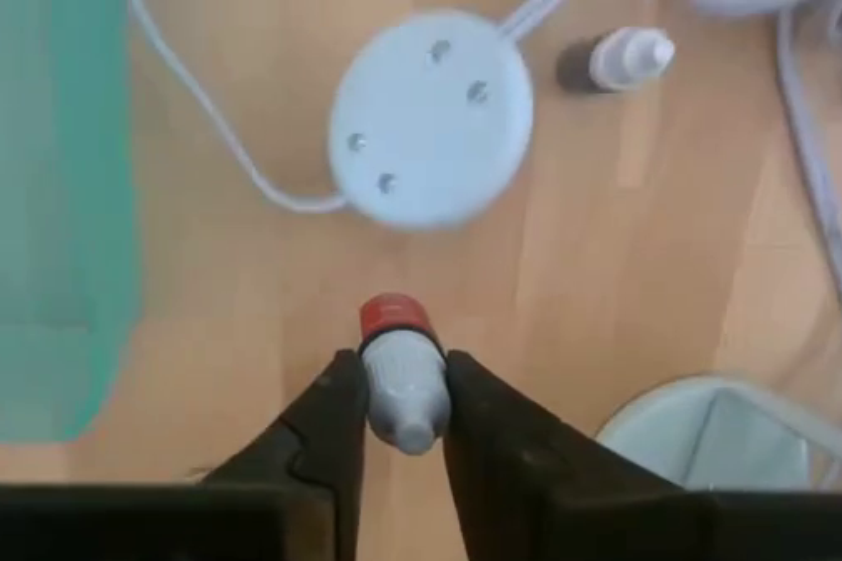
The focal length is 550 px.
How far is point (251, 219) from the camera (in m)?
0.206
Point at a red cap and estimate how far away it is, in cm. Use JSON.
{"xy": [391, 318], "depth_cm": 11.4}
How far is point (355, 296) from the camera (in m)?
0.218
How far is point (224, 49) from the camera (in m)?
0.187
